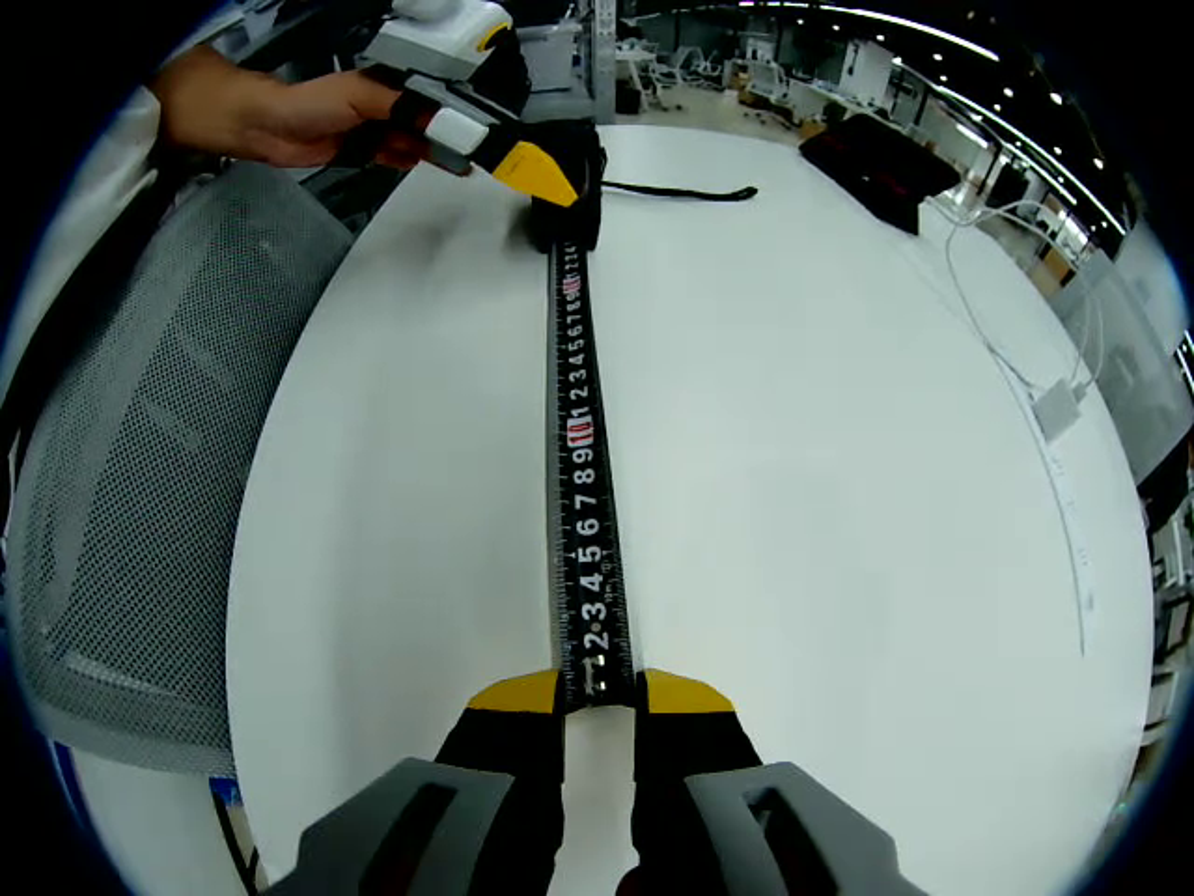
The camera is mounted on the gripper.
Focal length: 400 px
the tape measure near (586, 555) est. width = 0.9 inches
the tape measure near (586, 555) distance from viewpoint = 5.2 inches
